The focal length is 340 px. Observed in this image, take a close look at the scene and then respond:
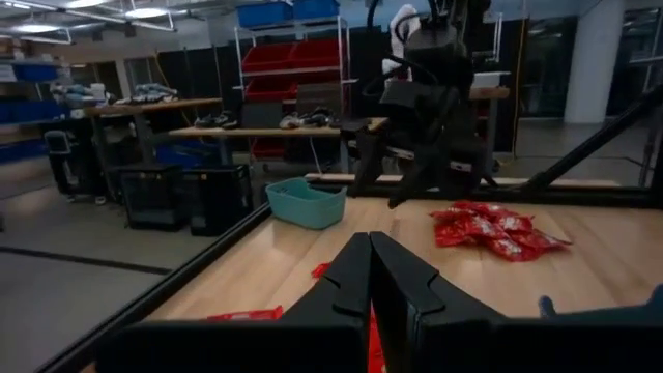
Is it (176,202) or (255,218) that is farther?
(176,202)

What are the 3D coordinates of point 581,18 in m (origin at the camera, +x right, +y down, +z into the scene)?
(3.198, -2.217, 4.284)

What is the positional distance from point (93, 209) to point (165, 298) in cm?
357.6

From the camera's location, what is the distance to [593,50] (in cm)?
431.1

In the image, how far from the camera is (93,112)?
120.24 inches

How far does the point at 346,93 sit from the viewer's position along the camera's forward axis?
3.191 metres

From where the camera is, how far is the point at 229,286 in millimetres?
448

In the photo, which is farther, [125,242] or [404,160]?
[125,242]

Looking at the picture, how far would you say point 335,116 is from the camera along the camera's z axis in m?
2.823

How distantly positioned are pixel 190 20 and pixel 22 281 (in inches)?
138.75

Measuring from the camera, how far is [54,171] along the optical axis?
3448 mm

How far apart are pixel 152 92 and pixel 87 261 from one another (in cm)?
199.9

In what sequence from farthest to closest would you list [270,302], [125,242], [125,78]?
[125,78], [125,242], [270,302]

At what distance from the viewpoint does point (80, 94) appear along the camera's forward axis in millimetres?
3207

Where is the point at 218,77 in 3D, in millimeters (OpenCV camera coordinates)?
(-1343, -1306, 3872)

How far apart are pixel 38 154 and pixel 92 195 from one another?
1043 mm

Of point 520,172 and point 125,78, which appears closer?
point 520,172

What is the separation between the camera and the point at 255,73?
11.321ft

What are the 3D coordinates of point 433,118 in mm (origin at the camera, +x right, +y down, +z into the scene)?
(116, -83, 390)

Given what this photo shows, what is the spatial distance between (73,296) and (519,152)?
430.5 cm

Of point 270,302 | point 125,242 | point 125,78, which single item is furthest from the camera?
point 125,78

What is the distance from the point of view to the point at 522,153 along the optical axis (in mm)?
3906

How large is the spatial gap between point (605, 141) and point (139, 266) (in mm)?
2410
